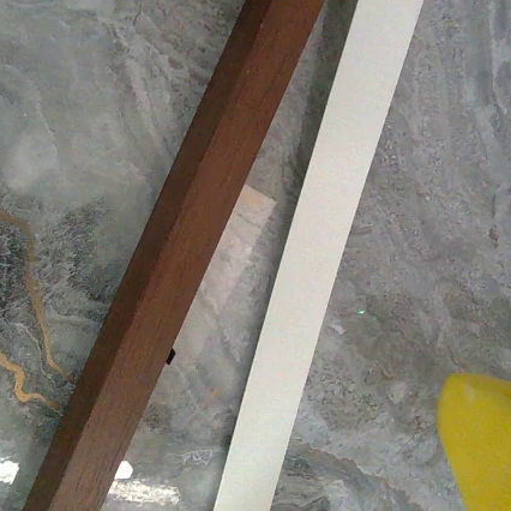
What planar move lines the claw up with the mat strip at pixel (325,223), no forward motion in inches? right by 1.6 inches and up by 0.1 inches
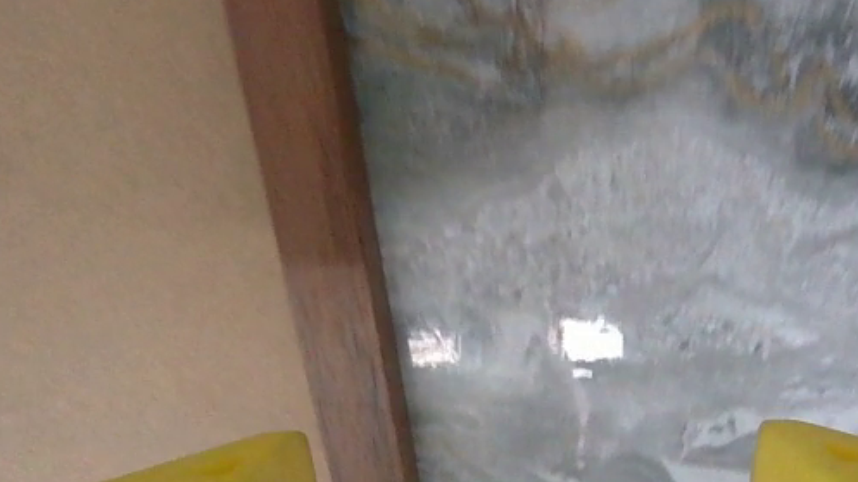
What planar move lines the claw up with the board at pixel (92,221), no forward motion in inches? left by 3.2 inches and up by 0.6 inches
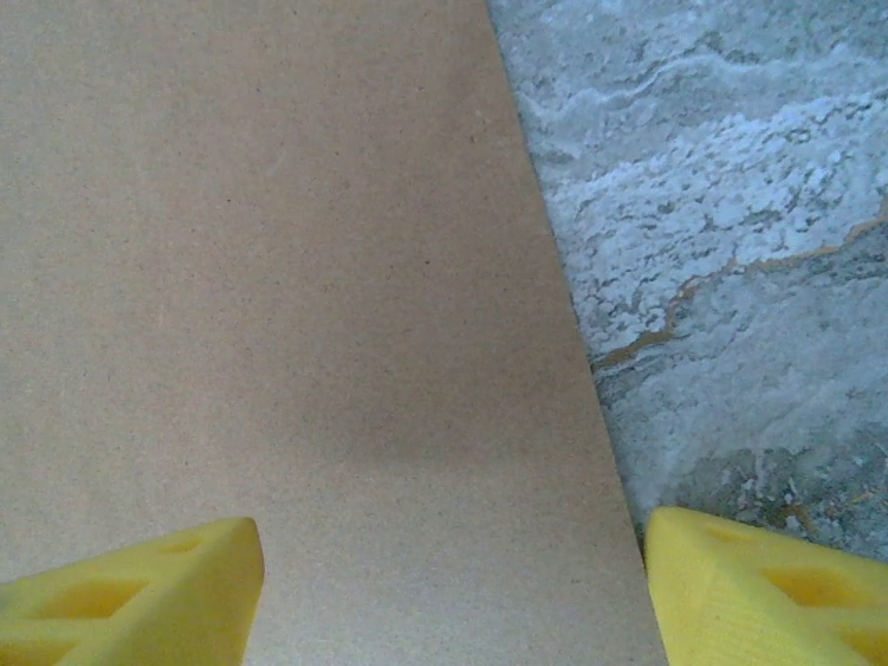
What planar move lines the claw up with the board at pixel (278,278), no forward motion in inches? left by 1.4 inches and up by 1.4 inches
